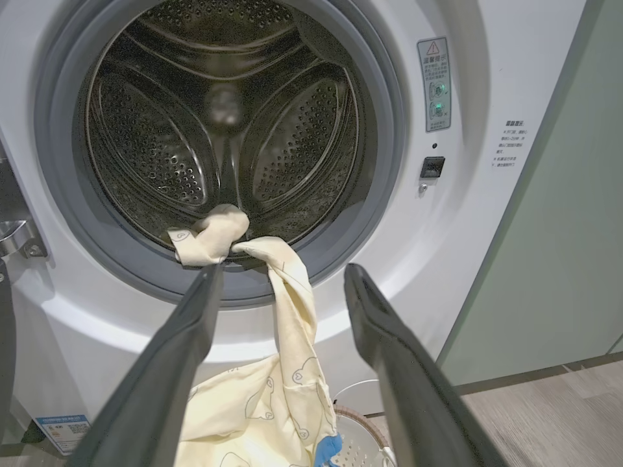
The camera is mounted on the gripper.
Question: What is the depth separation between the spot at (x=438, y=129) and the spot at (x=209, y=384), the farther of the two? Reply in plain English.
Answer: It's 8.6 cm deeper.

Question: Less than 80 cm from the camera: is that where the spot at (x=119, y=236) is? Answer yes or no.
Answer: yes

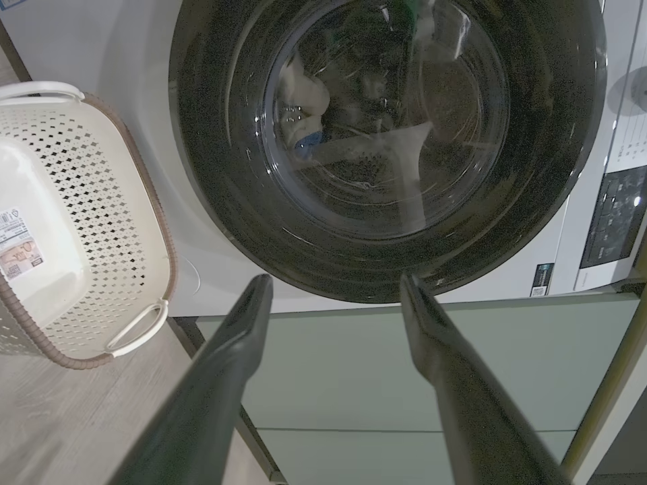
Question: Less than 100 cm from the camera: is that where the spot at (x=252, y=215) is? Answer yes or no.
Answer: yes

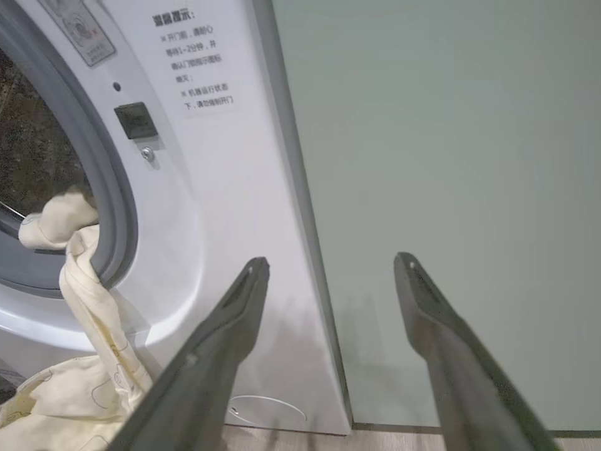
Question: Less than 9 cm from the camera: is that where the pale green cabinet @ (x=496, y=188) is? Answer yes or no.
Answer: no

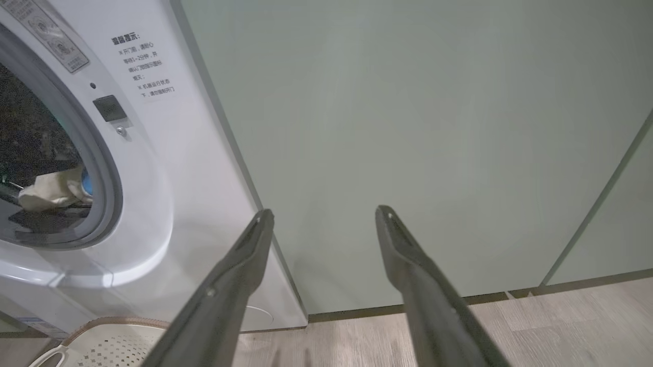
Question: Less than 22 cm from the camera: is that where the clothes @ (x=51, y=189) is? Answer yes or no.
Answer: no

